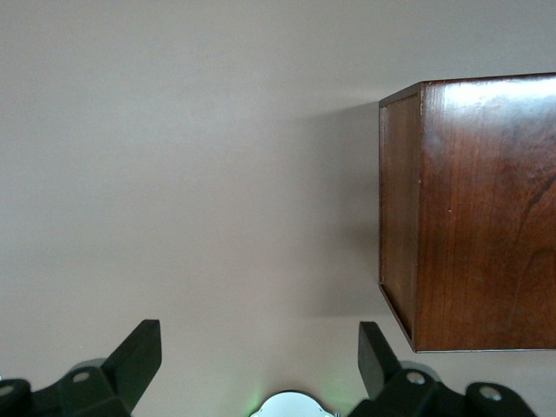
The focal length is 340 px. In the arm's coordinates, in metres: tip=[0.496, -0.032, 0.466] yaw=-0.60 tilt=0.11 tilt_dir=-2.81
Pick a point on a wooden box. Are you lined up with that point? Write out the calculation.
Wooden box: pixel (467, 145)
Spot straight below the gripper: (291, 201)
Offset right in the image ≈ 0.212 m
Offset up in the image ≈ 0.094 m
Image right, in the arm's axes = (cos(yaw), sin(yaw)) = (cos(-0.60), sin(-0.60)) = (0.825, -0.565)
Image up, in the arm's axes = (-sin(yaw), cos(yaw)) = (0.565, 0.825)
Move = offset right * image right + offset up * image up = 0.212 * (0.825, -0.565) + 0.094 * (0.565, 0.825) = (0.228, -0.042) m
Goal = tip + move = (0.496, -0.032) + (0.228, -0.042) = (0.724, -0.074) m
Length of the move = sqrt(0.228^2 + (-0.042)^2) = 0.232 m
Lined up (within 0.02 m)? 0.232 >= 0.02, so no
